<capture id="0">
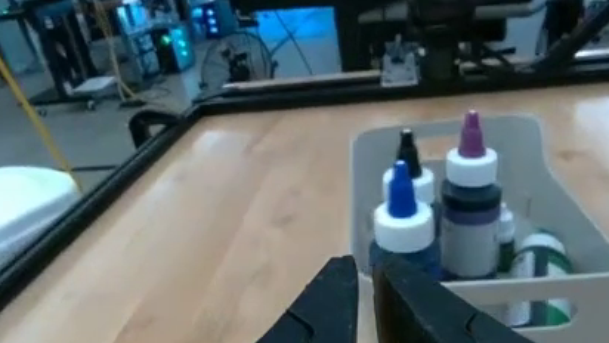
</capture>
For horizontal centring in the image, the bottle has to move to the left.
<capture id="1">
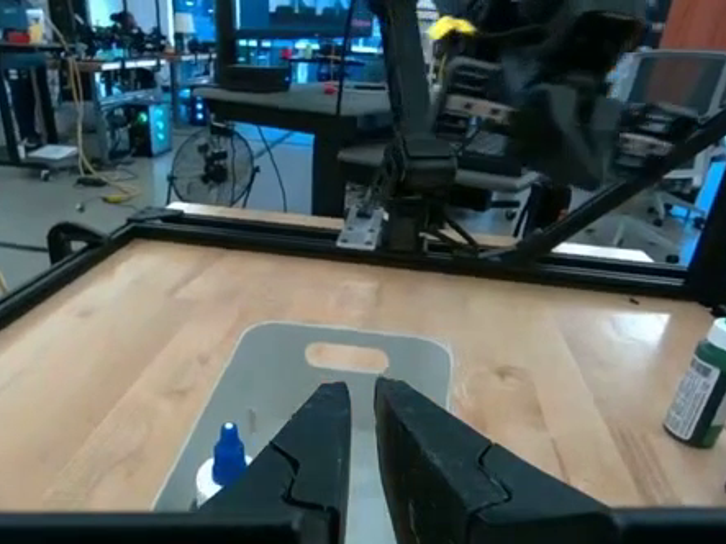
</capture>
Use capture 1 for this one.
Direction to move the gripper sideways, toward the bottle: right.
